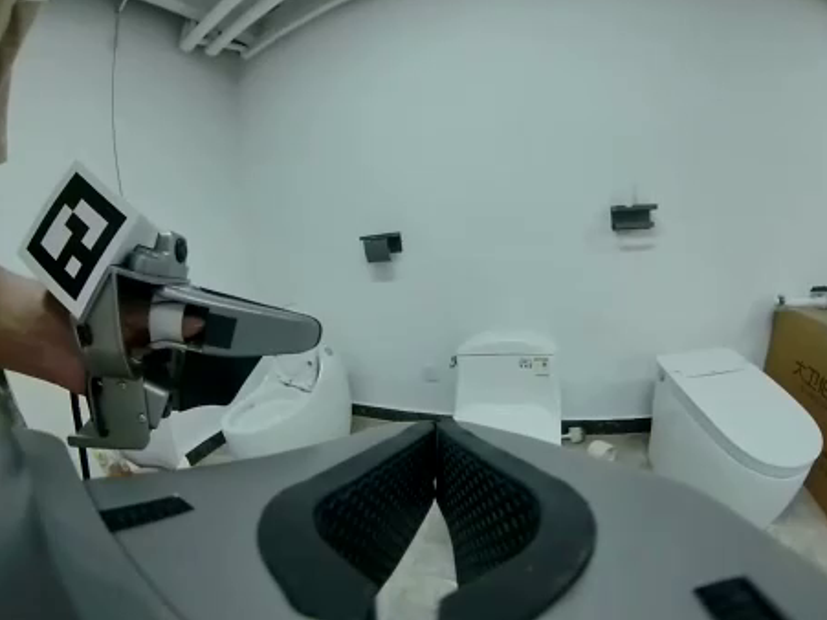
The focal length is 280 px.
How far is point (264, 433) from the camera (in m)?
0.936
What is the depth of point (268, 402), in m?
1.212
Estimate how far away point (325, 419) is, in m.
1.166
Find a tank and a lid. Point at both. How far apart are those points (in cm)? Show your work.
Tank: pixel (507, 382), depth ≈ 97.0 cm
Lid: pixel (492, 342), depth ≈ 99.1 cm
Difference across the image ≈ 15.8 cm
Depth difference = 99.1 − 97.0 = 2.1 cm
Total distance = √(difference across the image² + depth difference²) = √(15.8² + 2.1²) = 15.9 cm
